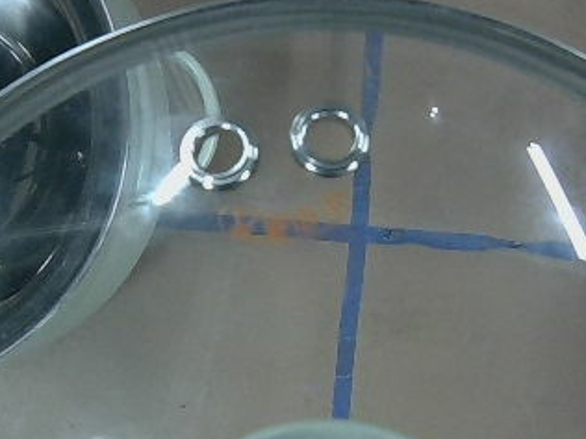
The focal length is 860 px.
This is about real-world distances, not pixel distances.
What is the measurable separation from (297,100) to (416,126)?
0.066 metres

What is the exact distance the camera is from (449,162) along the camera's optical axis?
478 mm

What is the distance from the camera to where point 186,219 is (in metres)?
0.490

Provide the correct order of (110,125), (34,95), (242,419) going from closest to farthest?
(34,95), (110,125), (242,419)

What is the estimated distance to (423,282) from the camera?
49.0 cm

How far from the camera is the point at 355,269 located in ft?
1.609

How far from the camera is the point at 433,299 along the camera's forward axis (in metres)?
0.490

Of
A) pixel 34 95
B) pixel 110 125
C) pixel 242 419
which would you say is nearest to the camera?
pixel 34 95

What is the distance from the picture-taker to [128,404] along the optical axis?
1.588 feet

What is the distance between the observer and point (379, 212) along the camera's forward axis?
1.605ft

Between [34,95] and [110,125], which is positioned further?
[110,125]

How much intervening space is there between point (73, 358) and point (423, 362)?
0.661 feet

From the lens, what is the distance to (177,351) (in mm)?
487

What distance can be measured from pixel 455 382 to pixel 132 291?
0.193m

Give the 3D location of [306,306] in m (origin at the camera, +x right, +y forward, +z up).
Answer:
(0.008, 0.490, -0.050)

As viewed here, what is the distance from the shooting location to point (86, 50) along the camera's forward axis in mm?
191

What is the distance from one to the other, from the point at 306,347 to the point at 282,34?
0.316 m

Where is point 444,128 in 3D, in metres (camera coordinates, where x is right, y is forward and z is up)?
(0.082, 0.470, 0.049)

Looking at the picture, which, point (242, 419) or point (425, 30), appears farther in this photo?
point (242, 419)

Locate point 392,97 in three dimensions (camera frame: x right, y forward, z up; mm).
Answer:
(53, 466, 65)

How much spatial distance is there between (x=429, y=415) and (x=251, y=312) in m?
0.119

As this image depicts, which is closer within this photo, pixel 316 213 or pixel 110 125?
pixel 110 125

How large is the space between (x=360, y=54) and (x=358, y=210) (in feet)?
0.283
